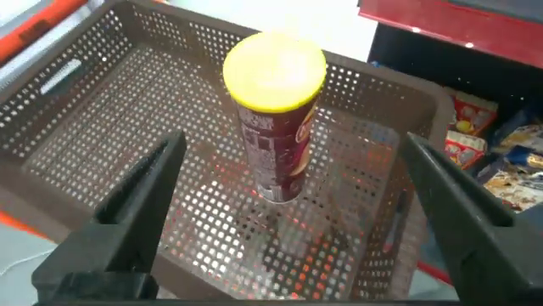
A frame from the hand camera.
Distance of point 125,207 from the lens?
3.4 inches.
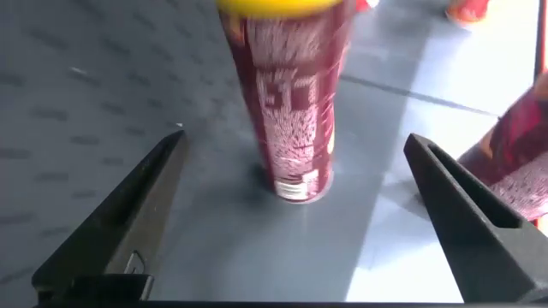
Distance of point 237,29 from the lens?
4.8 inches.
